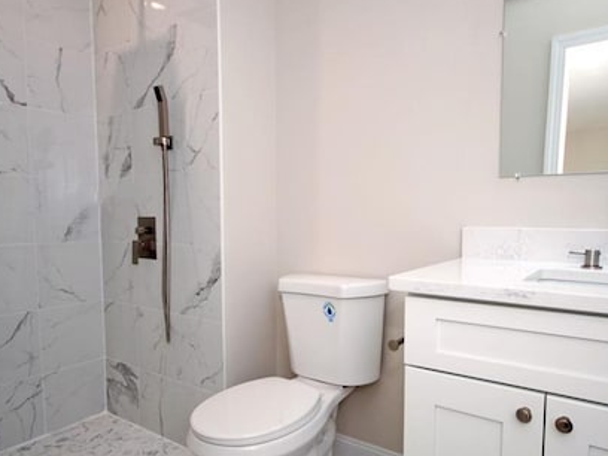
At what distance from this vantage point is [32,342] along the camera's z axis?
6.10 ft

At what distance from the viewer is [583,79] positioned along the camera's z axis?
1214mm

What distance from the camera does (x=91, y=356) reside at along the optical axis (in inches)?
80.0

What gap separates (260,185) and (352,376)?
863 millimetres

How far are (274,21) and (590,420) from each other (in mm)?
1802

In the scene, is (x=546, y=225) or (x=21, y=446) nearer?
(x=546, y=225)

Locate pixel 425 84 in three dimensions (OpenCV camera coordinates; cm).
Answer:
(44, -50, 147)

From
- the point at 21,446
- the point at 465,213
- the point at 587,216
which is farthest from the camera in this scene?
the point at 21,446

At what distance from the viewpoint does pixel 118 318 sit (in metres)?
2.02

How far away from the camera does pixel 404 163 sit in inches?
59.7

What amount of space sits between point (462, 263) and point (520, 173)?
0.35 meters

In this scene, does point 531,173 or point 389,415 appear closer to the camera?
point 531,173

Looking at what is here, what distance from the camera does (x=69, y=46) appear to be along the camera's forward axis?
199 cm

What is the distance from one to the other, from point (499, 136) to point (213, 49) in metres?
1.07

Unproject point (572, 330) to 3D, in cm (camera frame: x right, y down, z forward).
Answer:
(53, 20, 76)

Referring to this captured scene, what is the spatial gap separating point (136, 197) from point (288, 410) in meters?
1.19

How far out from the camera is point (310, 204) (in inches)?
69.5

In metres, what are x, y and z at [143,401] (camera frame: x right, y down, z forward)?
(-0.72, 0.79, 1.90)

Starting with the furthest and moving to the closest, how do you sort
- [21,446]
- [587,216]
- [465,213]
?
[21,446] > [465,213] > [587,216]

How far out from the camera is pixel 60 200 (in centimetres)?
196

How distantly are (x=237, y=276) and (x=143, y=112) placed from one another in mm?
822

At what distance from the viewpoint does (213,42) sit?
1616 mm

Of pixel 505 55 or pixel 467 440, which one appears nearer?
pixel 467 440
